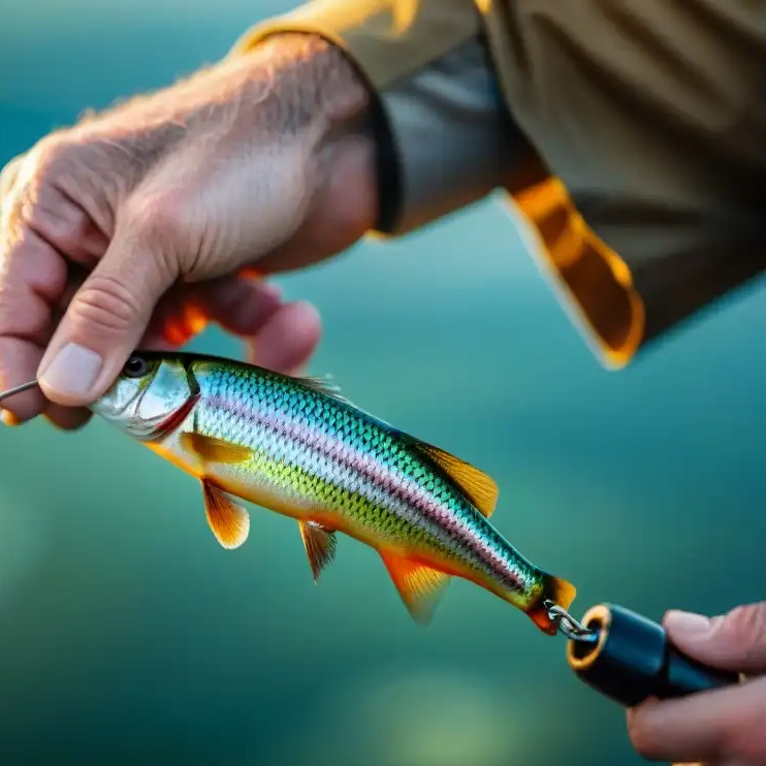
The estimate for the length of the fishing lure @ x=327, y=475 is one hundred fifty millimetres.
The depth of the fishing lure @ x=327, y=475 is four hundred thirty-five millimetres.
